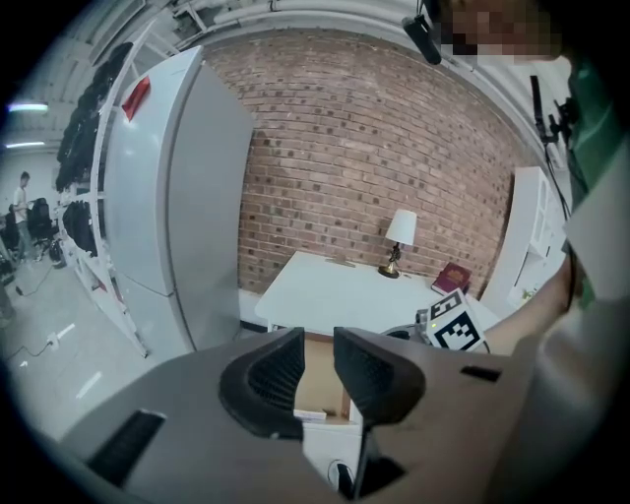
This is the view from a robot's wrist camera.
Prompt: The drawer at (322, 379) is how far from the camera in millimetres? Digits only.
Response: 444

Prompt: I'm trying to tell which is farther from the camera, point (447, 181) or point (295, 375).
Response: point (447, 181)

Prompt: I'm trying to figure out how much farther back point (243, 195) is than point (393, 238). Any idea in millimetres? Digits only.
Response: 120

